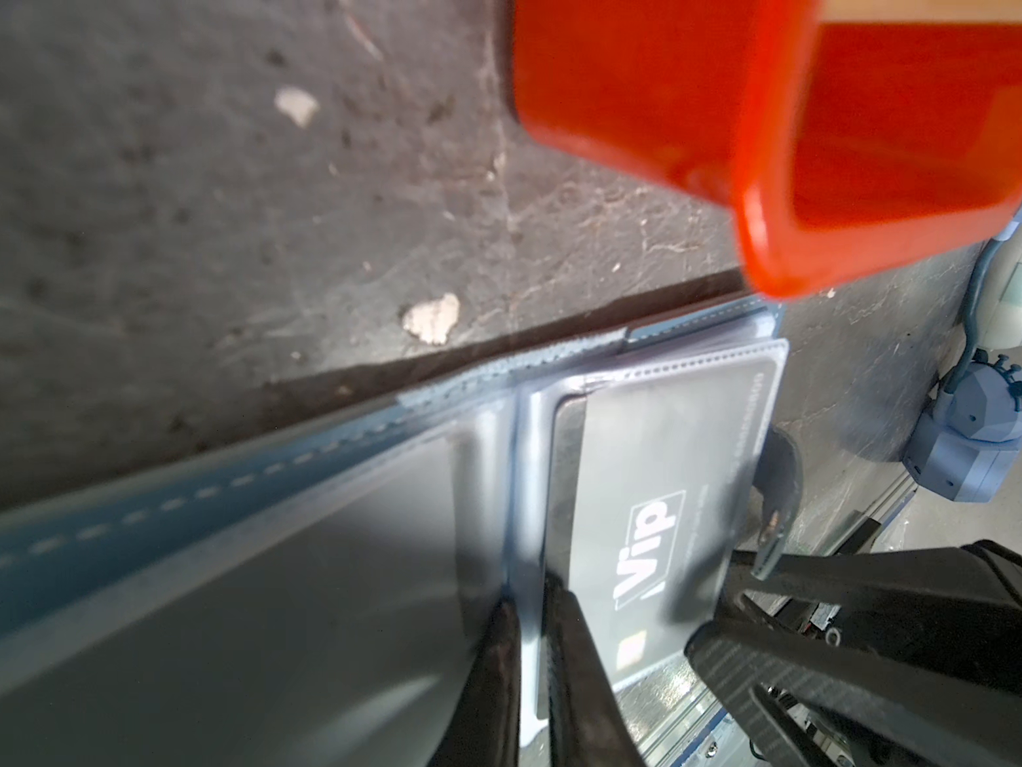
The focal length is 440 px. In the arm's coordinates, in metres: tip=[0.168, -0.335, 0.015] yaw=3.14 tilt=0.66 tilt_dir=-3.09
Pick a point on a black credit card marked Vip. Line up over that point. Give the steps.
Black credit card marked Vip: pixel (657, 477)
Where the gripper would land: (532, 627)
Error right in the picture ~ 0.028 m
Error up in the picture ~ 0.027 m
Picture right, in the arm's axes = (cos(yaw), sin(yaw)) = (cos(3.14), sin(3.14)) = (-1.000, 0.002)
Picture up, in the arm's axes = (-sin(yaw), cos(yaw)) = (-0.002, -1.000)
Move = error right * picture right + error up * picture up = 0.028 * (-1.000, 0.002) + 0.027 * (-0.002, -1.000) = (-0.028, -0.027) m
Target = tip + move = (0.168, -0.335) + (-0.028, -0.027) = (0.140, -0.362) m
Distance to move = sqrt((-0.028)**2 + (-0.027)**2) = 0.039 m
Lined up already (within 0.02 m)? 0.039 >= 0.02, so no
